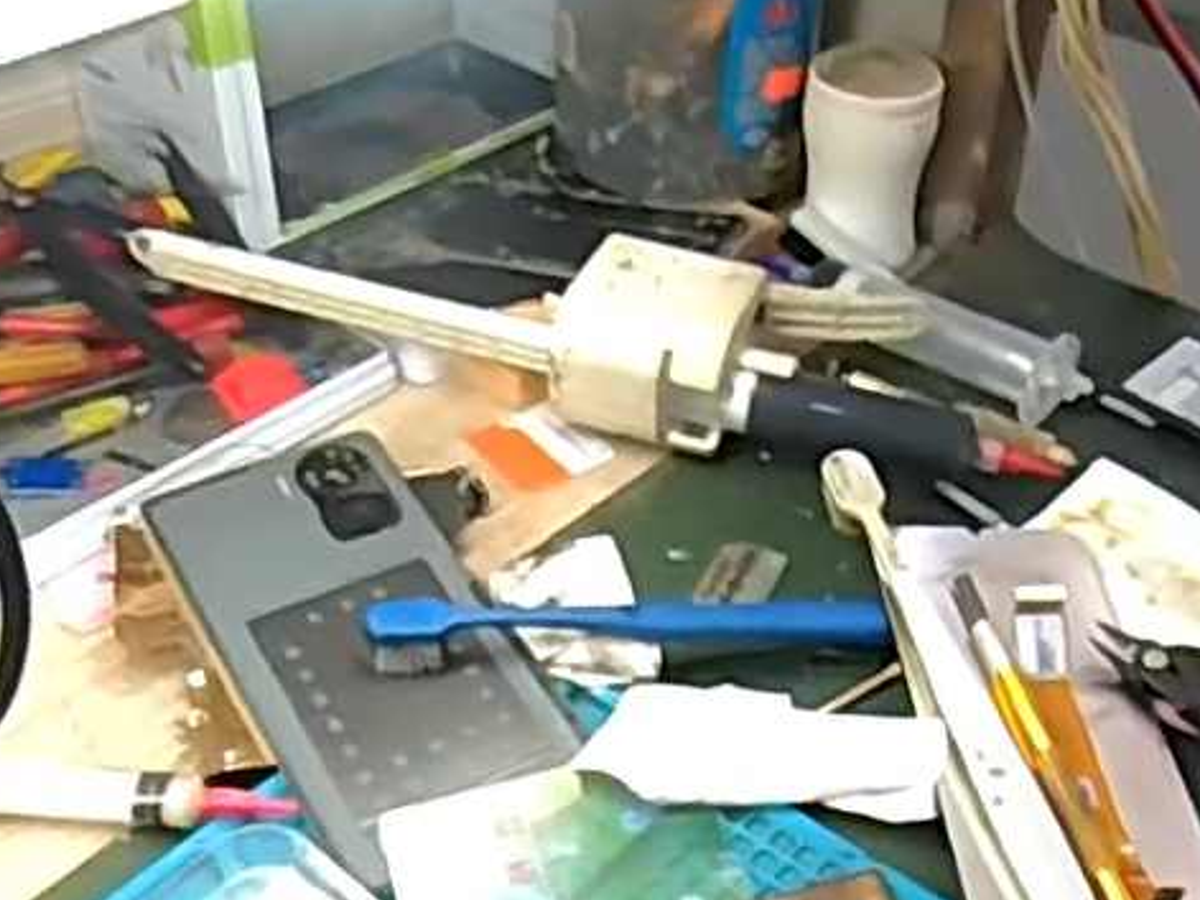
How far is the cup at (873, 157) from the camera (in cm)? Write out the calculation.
Opposite edges: (894, 45), (853, 261)
Actual size ≈ 9.1 cm
Size in the image = √((894 - 853)² + (261 - 45)²) = 220 px
Focal length ≈ 1550 px
Depth = focal length · actual size / size in the image = 1550 · 9.1 / 220 = 64.1 cm
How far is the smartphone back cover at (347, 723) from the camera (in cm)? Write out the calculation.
Opposite edges: (147, 501), (389, 888)
Actual size ≈ 13.3 cm
Size in the image = √((389 - 147)² + (888 - 501)²) = 456 px
Depth = focal length · actual size / size in the image = 1550 · 13.3 / 456 = 45.2 cm
